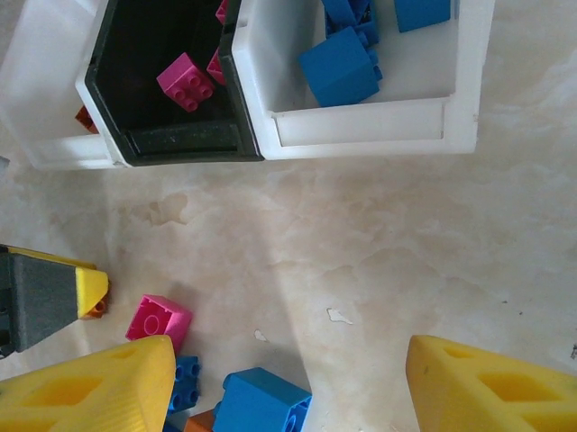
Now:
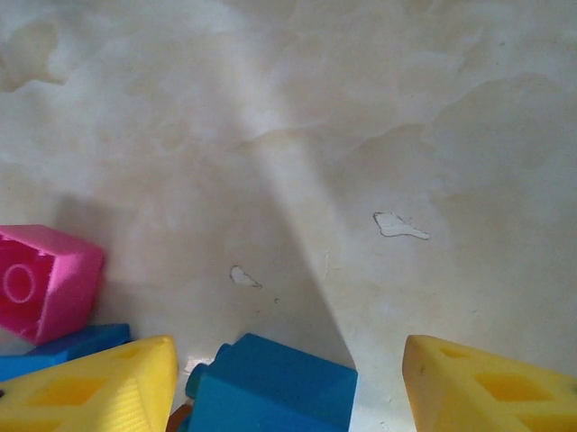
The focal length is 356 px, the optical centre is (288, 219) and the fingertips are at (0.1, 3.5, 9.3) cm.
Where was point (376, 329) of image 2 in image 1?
[323, 371]
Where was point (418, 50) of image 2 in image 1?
[353, 230]
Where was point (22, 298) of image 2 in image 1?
[151, 332]
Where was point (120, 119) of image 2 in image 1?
[211, 245]
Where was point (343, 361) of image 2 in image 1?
[305, 387]
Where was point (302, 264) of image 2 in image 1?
[290, 331]
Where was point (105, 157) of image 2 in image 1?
[200, 264]
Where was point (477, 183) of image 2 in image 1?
[376, 298]
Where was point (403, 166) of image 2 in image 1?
[342, 286]
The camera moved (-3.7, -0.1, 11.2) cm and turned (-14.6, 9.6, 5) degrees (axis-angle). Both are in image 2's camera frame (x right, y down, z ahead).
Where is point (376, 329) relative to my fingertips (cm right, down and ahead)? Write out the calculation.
Match in image 1: (323, 371)
Lens distortion: small
Without the rotation = (323, 371) rotated by (14.6, -9.6, -5) degrees = (271, 271)
Shift in x = 271 - 376 = -105 px
Pixels from centre = 271 - 288 = -17 px
Depth = (focal length × move right - pixels from centre × move ahead) / shift = (356 × (-3.7) - (-17) × 11.2) / (-105) = (-1317.2 - (-190.4)) / (-105) = -1126.8 / (-105) = 10.7 cm
Right of the camera = (x - centre x) × depth / focal length = (376 - 288) × 10.7 / 356 = 2.6 cm
Down from the camera = (y - centre y) × depth / focal length = (329 - 219) × 10.7 / 356 = 3.3 cm
From the fingertips = (right, down, depth) - fingertips = (2.6, 3.3, 10.7) - (0.1, 3.5, 9.3) = (2.5, -0.2, 1.4) cm
Between the fingers? maybe
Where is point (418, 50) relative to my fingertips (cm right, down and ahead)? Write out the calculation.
Match in image 1: (353, 230)
Lens distortion: small
Without the rotation = (353, 230) rotated by (14.6, -9.6, -5) degrees = (290, 135)
Shift in x = 290 - 418 = -128 px
Pixels from centre = 290 - 288 = 2 px
Depth = (focal length × move right - pixels from centre × move ahead) / shift = (356 × (-3.7) - 2 × 11.2) / (-128) = (-1317.2 - 22.4) / (-128) = -1339.6 / (-128) = 10.5 cm
Right of the camera = (x - centre x) × depth / focal length = (418 - 288) × 10.5 / 356 = 3.8 cm
Down from the camera = (y - centre y) × depth / focal length = (50 - 219) × 10.5 / 356 = -5.0 cm
From the fingertips = (right, down, depth) - fingertips = (3.8, -5.0, 10.5) - (0.1, 3.5, 9.3) = (3.7, -8.5, 1.2) cm
Between the fingers? no
